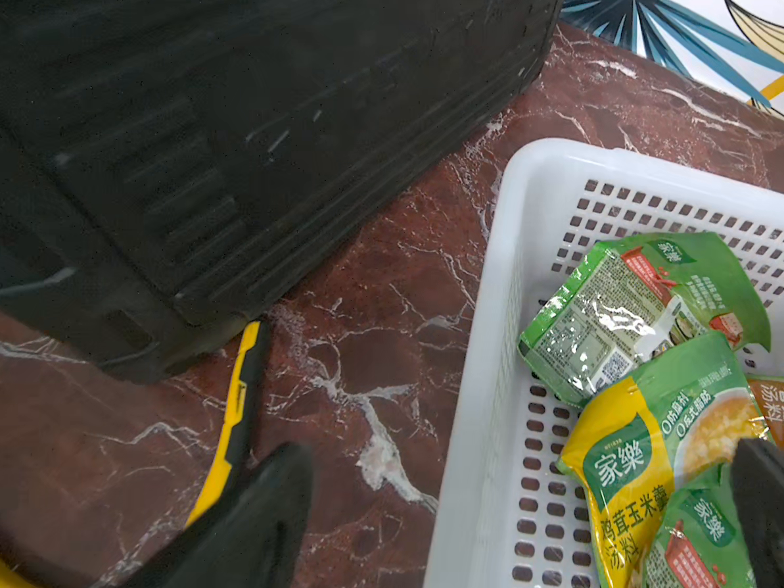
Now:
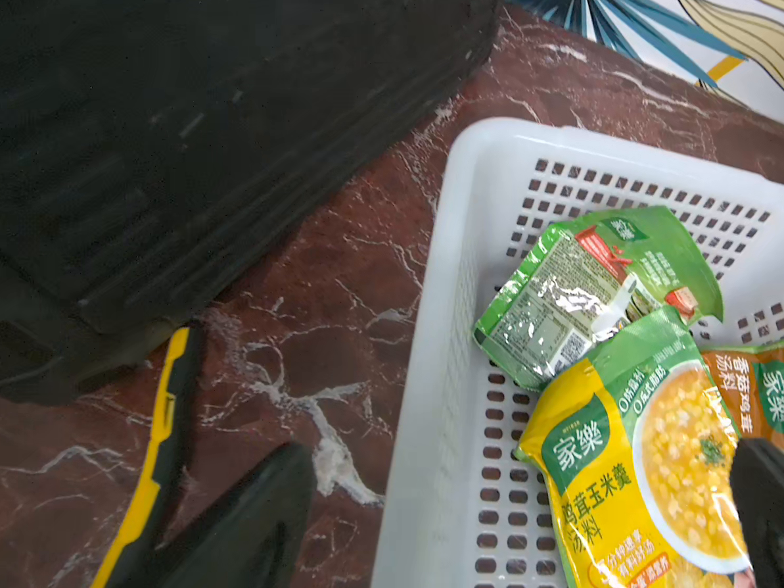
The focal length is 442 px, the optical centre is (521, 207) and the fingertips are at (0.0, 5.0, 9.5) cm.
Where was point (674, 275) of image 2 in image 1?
[720, 300]
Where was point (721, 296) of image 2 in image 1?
[769, 324]
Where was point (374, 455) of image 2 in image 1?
[420, 455]
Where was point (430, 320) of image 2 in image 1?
[484, 331]
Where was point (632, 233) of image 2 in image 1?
[679, 256]
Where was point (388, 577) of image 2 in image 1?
[440, 575]
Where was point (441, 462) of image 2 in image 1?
[488, 468]
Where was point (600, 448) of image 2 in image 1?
[641, 468]
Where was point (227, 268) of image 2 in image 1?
[295, 269]
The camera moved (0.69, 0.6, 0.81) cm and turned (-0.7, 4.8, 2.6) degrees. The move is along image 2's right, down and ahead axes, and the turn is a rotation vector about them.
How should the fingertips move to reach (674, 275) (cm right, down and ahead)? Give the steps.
In image 1: (720, 300)
Lens distortion: small
Without the rotation = (720, 300) rotated by (0.7, -4.8, -2.6) degrees = (680, 283)
Disparity in y = 283 − 275 = 8 px, too small to triangulate
Estimated depth ≈ 30.7 cm
Right of the camera ≈ 10.6 cm
Down from the camera ≈ 4.4 cm
From the fingertips = (right, down, depth) − fingertips = (10.6, 4.4, 30.7) − (0.0, 5.0, 9.5) = (10.6, -0.6, 21.2) cm
If I closed now, would that point be between the fingertips? no
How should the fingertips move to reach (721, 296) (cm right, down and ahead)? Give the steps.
In image 1: (769, 324)
Lens distortion: small
Without the rotation = (769, 324) rotated by (0.7, -4.8, -2.6) degrees = (726, 303)
Disparity in y = 303 − 296 = 7 px, too small to triangulate
Estimated depth ≈ 30.4 cm
Right of the camera ≈ 13.7 cm
Down from the camera ≈ 5.7 cm
From the fingertips = (right, down, depth) − fingertips = (13.7, 5.7, 30.4) − (0.0, 5.0, 9.5) = (13.7, 0.7, 20.9) cm
If I closed now, would that point be between the fingertips? no
